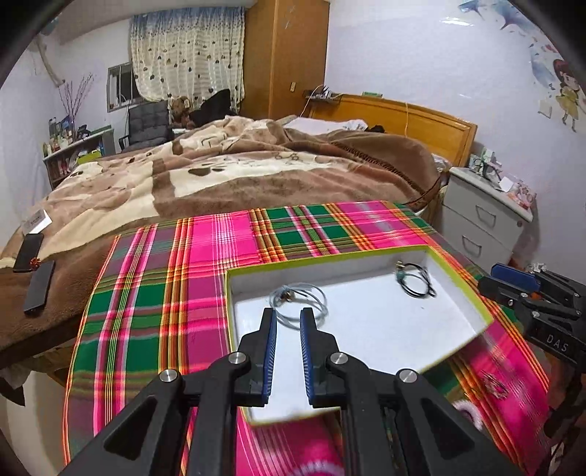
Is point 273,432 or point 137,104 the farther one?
point 137,104

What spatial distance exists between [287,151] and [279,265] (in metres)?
0.833

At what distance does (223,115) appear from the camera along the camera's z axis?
1971mm

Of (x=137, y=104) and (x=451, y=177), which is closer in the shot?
(x=451, y=177)

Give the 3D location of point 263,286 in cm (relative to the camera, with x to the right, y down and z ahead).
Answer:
(-2.9, 3.3, 24.0)

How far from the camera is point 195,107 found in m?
1.859

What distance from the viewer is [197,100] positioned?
1.858 m

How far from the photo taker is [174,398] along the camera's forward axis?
55 mm

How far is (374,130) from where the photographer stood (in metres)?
1.086

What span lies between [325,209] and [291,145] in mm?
821

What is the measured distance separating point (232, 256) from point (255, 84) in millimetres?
2197

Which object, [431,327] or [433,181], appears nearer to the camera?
[431,327]

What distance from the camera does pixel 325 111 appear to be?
1666 millimetres

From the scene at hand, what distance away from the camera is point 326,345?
8.9 cm

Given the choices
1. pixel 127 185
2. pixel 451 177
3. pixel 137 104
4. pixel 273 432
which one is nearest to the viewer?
pixel 273 432

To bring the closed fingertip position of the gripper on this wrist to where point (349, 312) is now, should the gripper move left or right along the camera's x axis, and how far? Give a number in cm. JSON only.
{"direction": "right", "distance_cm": 6.3}

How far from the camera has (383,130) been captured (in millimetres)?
1040

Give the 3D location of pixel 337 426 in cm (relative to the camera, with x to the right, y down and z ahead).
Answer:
(3.7, 13.2, 13.6)

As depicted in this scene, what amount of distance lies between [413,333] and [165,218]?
543 millimetres

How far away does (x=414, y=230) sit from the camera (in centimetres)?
38.0

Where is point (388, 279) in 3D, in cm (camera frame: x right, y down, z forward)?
(12.6, 3.0, 26.8)

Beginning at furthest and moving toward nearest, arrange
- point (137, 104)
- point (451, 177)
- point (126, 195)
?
point (137, 104) > point (451, 177) > point (126, 195)

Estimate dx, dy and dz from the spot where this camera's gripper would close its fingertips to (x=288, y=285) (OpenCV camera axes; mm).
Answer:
(-2, -3, 115)

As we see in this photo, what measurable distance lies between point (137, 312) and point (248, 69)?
98.37 inches

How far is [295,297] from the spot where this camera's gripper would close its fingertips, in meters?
0.110

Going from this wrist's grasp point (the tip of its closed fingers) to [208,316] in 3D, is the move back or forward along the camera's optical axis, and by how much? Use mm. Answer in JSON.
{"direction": "forward", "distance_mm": 82}

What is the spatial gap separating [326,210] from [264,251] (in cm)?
16.7
